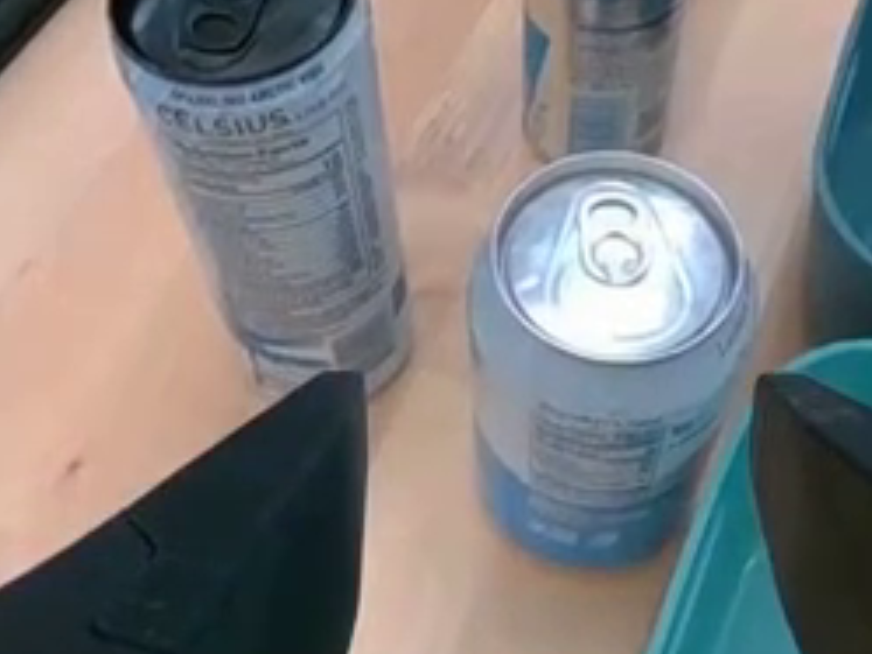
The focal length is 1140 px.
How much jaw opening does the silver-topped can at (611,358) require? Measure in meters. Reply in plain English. For the silver-topped can at (611,358), the width is 0.061m.
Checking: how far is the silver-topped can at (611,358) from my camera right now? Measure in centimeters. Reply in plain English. The silver-topped can at (611,358) appears at a camera distance of 23.6cm.
